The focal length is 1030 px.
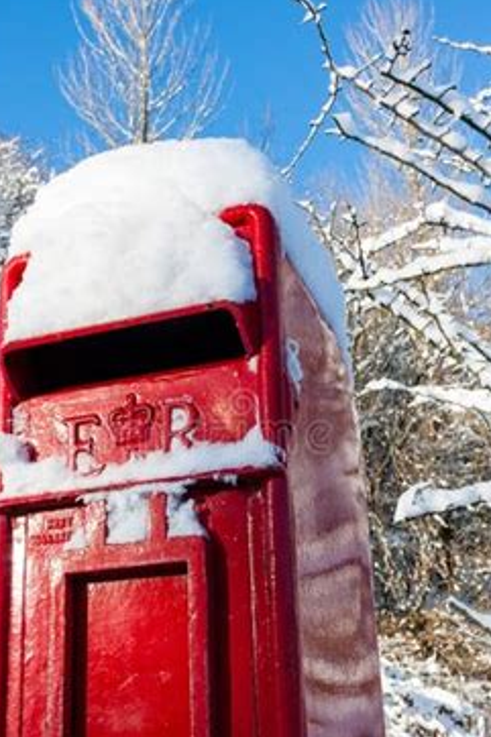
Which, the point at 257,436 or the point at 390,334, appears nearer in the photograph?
the point at 257,436

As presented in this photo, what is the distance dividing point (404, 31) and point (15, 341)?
3.57 feet

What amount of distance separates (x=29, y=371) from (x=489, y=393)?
124cm

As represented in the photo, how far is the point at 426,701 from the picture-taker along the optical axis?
20.9 ft

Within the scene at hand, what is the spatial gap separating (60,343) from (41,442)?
160 mm

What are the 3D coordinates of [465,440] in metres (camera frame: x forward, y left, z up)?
(8.81, -1.83, -0.61)

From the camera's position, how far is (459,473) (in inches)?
363

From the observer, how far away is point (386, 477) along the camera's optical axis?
963cm

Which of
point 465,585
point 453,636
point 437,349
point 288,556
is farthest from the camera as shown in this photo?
point 465,585

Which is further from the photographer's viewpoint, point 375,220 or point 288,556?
point 375,220

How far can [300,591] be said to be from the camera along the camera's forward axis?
136cm

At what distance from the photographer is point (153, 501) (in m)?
1.38

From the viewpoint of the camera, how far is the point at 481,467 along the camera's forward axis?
880cm

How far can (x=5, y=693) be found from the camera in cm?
144

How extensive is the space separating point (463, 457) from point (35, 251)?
26.3 ft

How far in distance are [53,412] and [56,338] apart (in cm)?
11

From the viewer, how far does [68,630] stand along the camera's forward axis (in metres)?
1.40

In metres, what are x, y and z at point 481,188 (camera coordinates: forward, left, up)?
(2.27, -0.50, 0.38)

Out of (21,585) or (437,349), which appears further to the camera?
(437,349)

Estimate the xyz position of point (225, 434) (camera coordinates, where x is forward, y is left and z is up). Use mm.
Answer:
(1392, 28, -90)

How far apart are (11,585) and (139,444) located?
0.29 m

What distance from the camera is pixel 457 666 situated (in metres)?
7.08

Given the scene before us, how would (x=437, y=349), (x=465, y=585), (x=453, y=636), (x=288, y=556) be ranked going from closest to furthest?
(x=288, y=556)
(x=437, y=349)
(x=453, y=636)
(x=465, y=585)
